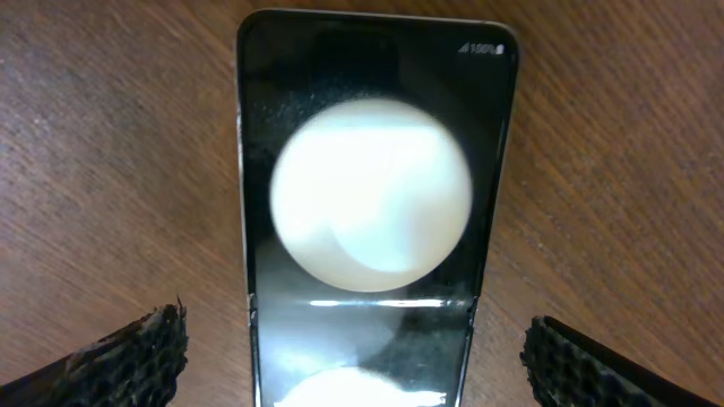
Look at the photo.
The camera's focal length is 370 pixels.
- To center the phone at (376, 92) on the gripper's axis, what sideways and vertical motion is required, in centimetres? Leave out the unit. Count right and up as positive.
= [0.4, 5.6]
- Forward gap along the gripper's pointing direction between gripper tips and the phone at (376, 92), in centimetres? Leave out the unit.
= 3.0
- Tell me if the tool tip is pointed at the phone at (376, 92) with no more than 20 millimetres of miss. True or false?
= false
